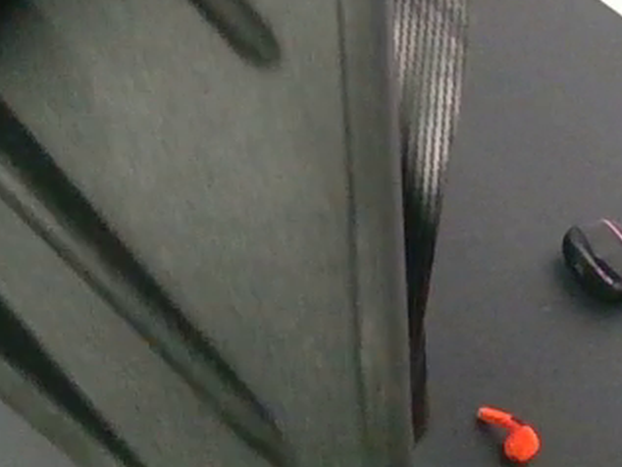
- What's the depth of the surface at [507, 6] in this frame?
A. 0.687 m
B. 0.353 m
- A
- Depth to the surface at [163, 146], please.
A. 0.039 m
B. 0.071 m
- B
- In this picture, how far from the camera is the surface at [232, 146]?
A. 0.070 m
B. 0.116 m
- A
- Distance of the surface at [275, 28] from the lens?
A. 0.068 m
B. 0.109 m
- A
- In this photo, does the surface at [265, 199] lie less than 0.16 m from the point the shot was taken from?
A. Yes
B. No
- A
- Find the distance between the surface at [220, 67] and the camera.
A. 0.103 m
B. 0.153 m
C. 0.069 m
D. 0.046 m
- C
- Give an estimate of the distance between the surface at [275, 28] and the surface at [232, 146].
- 0.010 m
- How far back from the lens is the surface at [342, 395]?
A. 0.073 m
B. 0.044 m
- A
